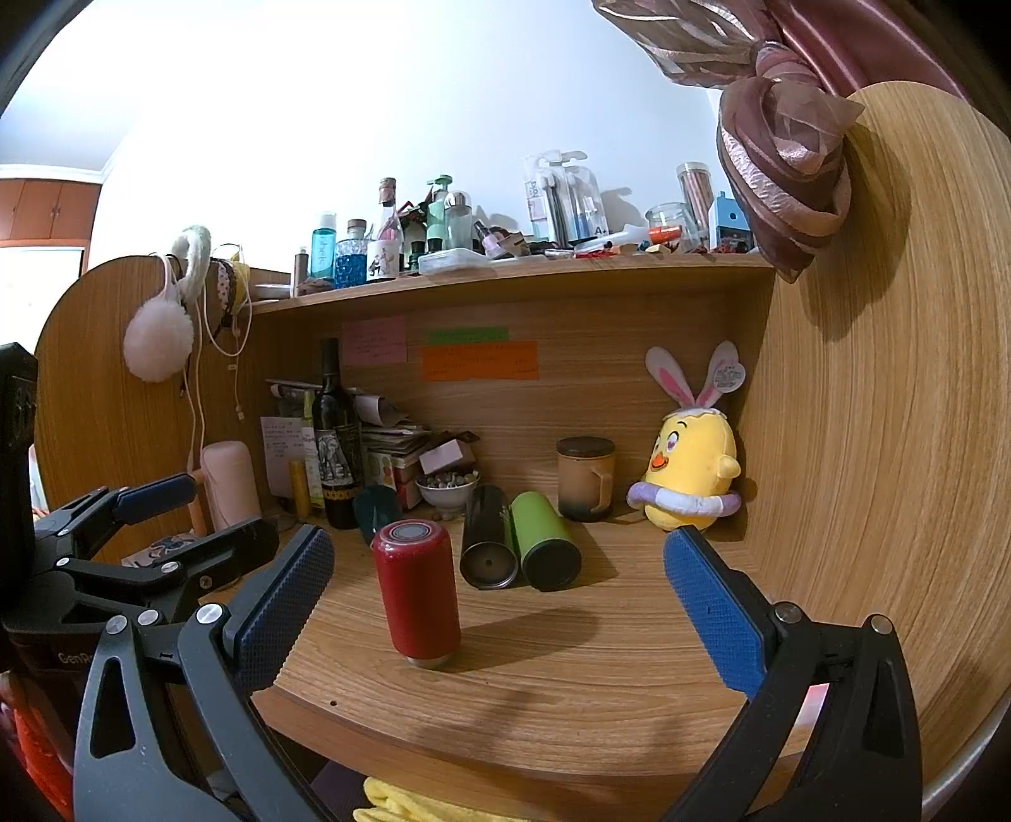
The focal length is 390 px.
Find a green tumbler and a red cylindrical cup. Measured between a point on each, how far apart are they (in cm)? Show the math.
Green tumbler: at (549, 558), depth: about 39.8 cm
Red cylindrical cup: at (412, 552), depth: about 26.2 cm
Difference in the image plane: about 12.8 cm
Depth difference = 39.8 - 26.2 = 13.6 cm
Straight-line distance = sqrt(difference in the image plane^2 + depth difference^2) = sqrt(12.8^2 + 13.6^2) = 18.7 cm
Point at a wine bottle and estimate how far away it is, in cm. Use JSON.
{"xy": [335, 420], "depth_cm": 54.5}
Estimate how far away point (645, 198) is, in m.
0.558
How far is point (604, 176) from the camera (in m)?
0.566
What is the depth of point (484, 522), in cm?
46.0
